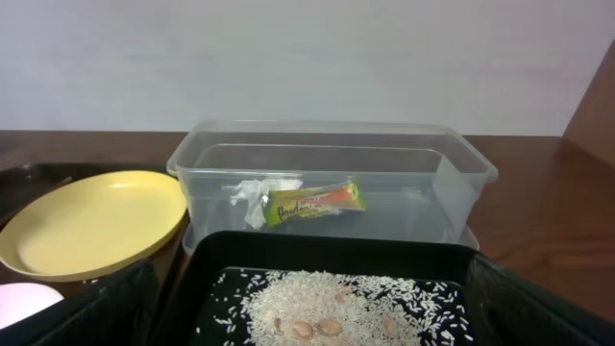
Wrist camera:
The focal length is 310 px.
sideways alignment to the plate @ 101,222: Left by 24 cm.
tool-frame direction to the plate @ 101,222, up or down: Down.
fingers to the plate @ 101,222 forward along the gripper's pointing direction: 24 cm.
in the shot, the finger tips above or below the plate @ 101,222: Below.
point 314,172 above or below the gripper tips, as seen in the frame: Above.
